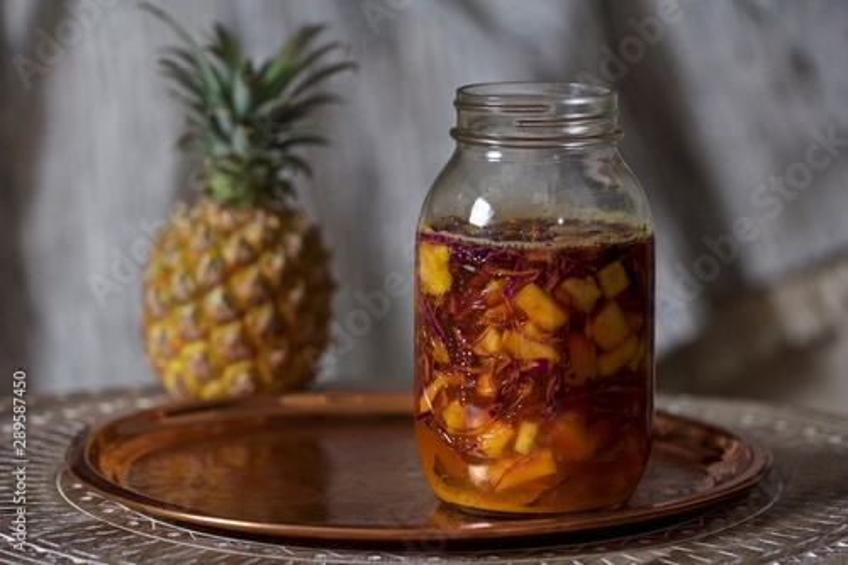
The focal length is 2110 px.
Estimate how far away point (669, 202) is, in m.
1.295
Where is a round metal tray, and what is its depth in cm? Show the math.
Position in the image: (363, 469)
Endpoints: (68, 458), (760, 479)
Size in the image = sqrt((760 - 68)**2 + (479 - 458)**2) = 692 px
Real size ~ 30.5 cm
Distance = focal length * real size / size in the image = 2110 * 30.5 / 692 = 93.0 cm
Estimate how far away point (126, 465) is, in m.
0.943
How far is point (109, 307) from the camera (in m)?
1.362
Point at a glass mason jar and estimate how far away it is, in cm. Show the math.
Position in the image: (533, 307)
Endpoints: (533, 511), (536, 83)
Size in the image = sqrt((536 - 533)**2 + (511 - 83)**2) = 428 px
Real size ~ 16.9 cm
Distance = focal length * real size / size in the image = 2110 * 16.9 / 428 = 83.3 cm
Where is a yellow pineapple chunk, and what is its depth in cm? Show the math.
Position in the image: (523, 470)
Endpoints: (492, 481), (553, 460)
Size in the image = sqrt((553 - 492)**2 + (481 - 460)**2) = 65 px
Real size ~ 2.5 cm
Distance = focal length * real size / size in the image = 2110 * 2.5 / 65 = 81.2 cm
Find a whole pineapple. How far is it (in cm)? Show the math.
Position in the image: (241, 226)
Endpoints: (228, 392), (238, 43)
Size in the image = sqrt((238 - 228)**2 + (392 - 43)**2) = 349 px
Real size ~ 18.3 cm
Distance = focal length * real size / size in the image = 2110 * 18.3 / 349 = 110.6 cm
